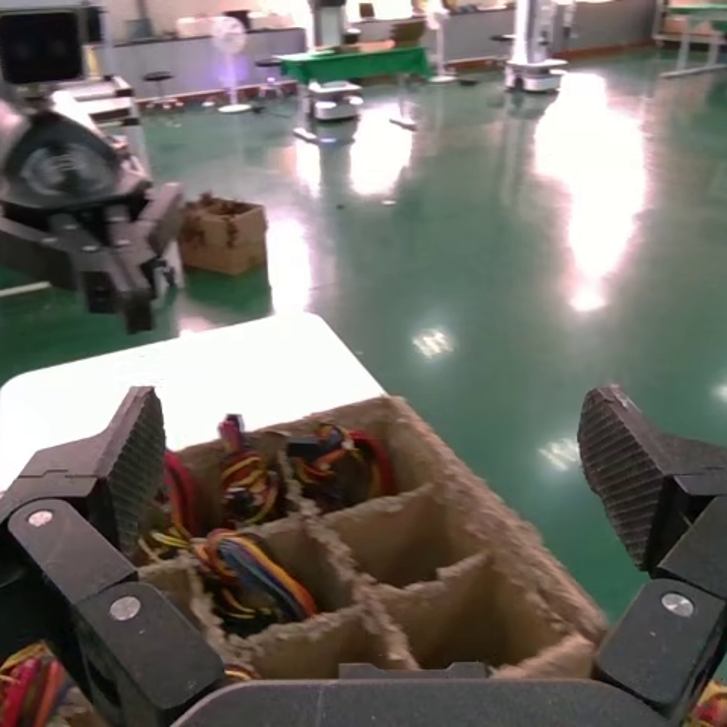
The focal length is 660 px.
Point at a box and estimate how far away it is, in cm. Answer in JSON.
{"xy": [224, 223], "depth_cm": 327.5}
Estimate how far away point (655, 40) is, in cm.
809.0
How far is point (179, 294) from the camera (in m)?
3.203
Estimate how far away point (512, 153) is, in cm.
492.6
